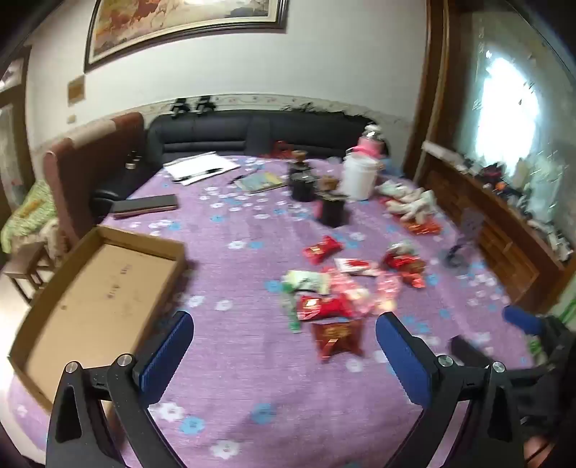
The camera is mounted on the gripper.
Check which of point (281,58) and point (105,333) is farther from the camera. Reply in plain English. The farther one is point (281,58).
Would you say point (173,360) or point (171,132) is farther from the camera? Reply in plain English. Point (171,132) is further away.
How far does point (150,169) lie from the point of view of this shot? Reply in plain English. Close to 4.3 feet.
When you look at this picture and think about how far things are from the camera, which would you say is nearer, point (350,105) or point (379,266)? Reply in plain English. The closer one is point (379,266).
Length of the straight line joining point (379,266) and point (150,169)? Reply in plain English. ~5.3 feet
